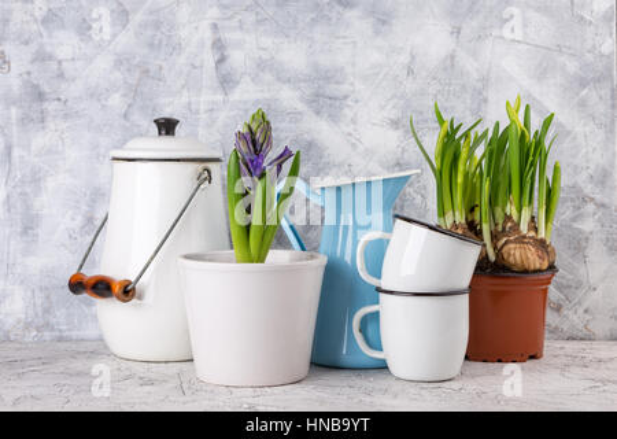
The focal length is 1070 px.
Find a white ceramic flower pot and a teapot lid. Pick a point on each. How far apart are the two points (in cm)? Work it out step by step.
White ceramic flower pot: at (251, 316), depth: about 96.9 cm
Teapot lid: at (166, 147), depth: about 106.6 cm
Difference in the image plane: about 18.3 cm
Depth difference = 106.6 - 96.9 = 9.7 cm
Straight-line distance = sqrt(difference in the image plane^2 + depth difference^2) = sqrt(18.3^2 + 9.7^2) = 20.7 cm
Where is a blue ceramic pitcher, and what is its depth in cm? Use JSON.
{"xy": [342, 268], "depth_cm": 104.6}
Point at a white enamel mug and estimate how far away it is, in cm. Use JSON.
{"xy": [421, 258], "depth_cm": 97.9}
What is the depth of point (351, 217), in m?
1.045
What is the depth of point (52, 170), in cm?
118.7
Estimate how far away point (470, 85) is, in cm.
119.0
